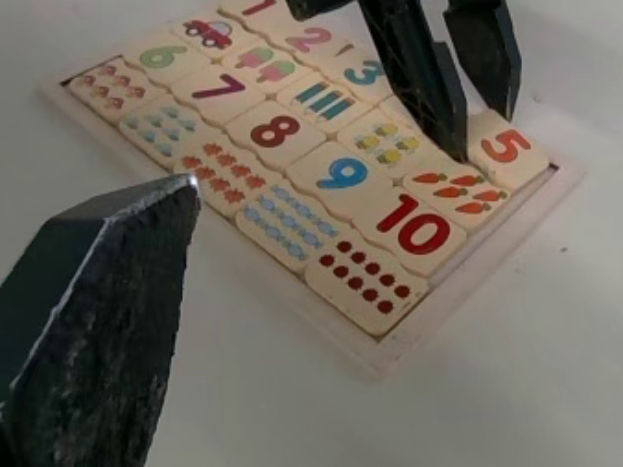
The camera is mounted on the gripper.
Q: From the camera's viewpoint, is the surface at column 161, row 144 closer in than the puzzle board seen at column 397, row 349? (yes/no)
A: no
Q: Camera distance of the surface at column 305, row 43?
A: 13.2 inches
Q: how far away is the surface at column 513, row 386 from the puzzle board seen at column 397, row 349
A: 1.5 inches
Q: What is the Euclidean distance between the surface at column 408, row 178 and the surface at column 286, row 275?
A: 2.5 inches
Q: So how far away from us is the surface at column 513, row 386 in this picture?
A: 8.9 inches
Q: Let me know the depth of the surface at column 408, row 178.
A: 11.0 inches
